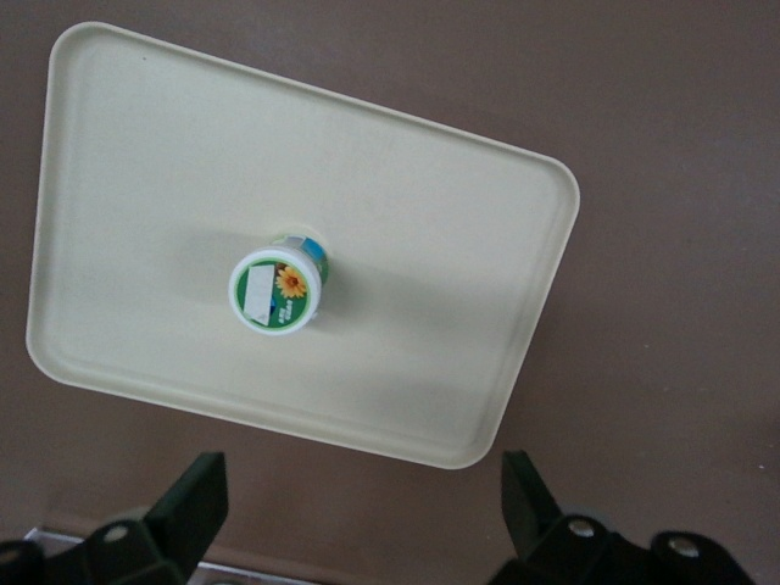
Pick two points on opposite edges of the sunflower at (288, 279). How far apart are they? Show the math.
Physical size: about 1.7 cm
Edges: (283, 270), (298, 296)
Size in pixels = sqrt((298 - 283)^2 + (296 - 270)^2) = 30 px
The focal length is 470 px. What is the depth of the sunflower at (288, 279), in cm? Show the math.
Distance = focal length * physical size / size in pixels = 470 * 1.7 / 30 = 26.6 cm
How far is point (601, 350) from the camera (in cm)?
39.5
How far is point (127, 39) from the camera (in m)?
0.317
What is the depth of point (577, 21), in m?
0.329
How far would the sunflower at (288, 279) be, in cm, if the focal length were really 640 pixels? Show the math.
Distance = focal length * physical size / size in pixels = 640 * 1.7 / 30 = 36.3 cm
